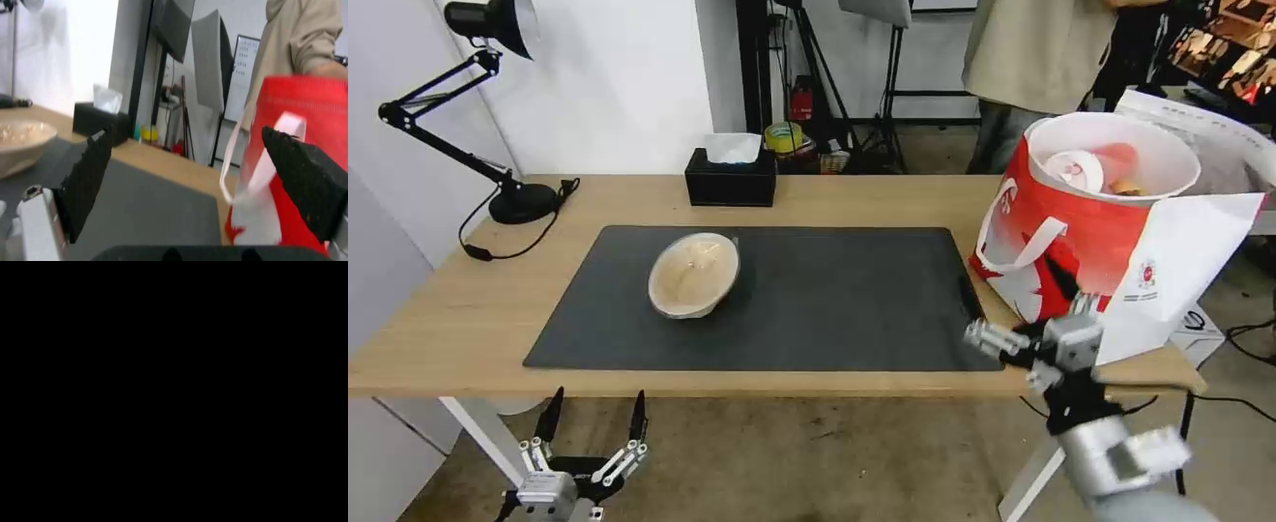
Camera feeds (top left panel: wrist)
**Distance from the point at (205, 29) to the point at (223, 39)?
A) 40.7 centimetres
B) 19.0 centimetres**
B)

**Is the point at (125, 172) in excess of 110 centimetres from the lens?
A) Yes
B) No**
B)

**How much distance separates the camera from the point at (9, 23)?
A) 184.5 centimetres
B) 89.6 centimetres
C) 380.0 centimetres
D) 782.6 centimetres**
B)

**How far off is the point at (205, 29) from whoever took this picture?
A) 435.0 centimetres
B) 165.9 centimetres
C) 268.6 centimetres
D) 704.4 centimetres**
B)

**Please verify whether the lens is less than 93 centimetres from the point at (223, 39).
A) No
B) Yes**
A)

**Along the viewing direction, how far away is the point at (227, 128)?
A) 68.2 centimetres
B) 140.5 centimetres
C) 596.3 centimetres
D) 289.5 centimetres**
D)

